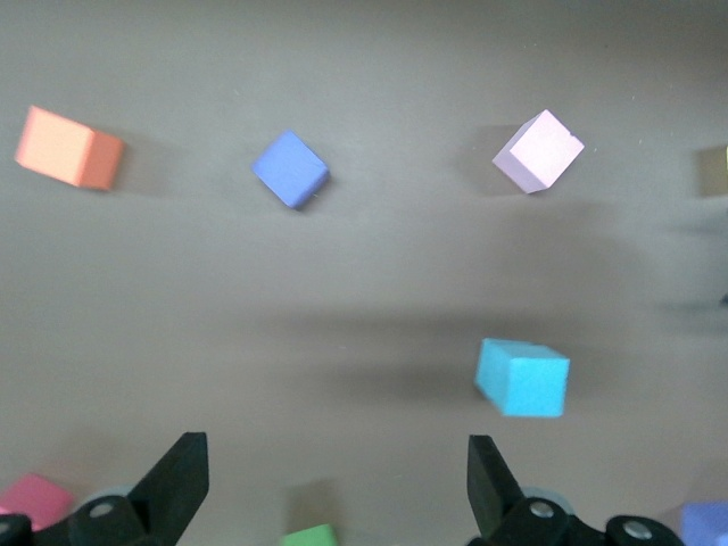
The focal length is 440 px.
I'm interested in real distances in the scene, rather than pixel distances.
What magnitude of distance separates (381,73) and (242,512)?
0.57m

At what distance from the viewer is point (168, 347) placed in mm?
536

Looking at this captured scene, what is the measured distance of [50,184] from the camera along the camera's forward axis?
50.9 cm

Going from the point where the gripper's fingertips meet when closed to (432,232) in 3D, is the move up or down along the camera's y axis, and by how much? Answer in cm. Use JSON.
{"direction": "up", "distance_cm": 11.7}

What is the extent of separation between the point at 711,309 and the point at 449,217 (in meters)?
0.36

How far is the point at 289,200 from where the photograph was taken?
18.34 inches

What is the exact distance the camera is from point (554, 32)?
52.0 cm

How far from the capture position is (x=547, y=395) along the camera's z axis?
45.1cm

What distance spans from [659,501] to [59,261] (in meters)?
0.83

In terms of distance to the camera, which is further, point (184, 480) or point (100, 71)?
point (100, 71)

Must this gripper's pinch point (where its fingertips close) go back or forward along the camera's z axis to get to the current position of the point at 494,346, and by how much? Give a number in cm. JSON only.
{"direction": "forward", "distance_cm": 35.0}

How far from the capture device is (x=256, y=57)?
50.5 cm

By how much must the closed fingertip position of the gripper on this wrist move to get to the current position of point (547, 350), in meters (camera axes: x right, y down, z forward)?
(0.211, 0.019, 0.325)

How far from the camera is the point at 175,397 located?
54.3 centimetres

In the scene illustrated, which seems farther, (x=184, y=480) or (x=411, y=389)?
(x=411, y=389)

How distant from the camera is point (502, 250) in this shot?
0.54 m

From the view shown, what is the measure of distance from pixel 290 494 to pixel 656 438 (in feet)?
1.60

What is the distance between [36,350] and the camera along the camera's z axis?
0.53m

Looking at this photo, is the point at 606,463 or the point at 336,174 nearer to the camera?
the point at 336,174

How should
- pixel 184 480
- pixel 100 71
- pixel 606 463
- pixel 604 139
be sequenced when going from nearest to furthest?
pixel 184 480 → pixel 100 71 → pixel 604 139 → pixel 606 463

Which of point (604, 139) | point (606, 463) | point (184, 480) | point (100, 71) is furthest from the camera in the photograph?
point (606, 463)

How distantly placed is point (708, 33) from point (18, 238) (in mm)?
857

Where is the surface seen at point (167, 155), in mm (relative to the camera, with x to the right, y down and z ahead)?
(-233, -143, 512)

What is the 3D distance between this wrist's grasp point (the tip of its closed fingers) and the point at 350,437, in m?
0.42

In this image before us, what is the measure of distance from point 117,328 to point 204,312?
106 mm

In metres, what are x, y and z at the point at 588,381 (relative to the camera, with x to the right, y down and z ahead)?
(0.286, 0.135, 0.568)

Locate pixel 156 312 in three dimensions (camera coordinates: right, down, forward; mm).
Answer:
(-255, 42, 530)
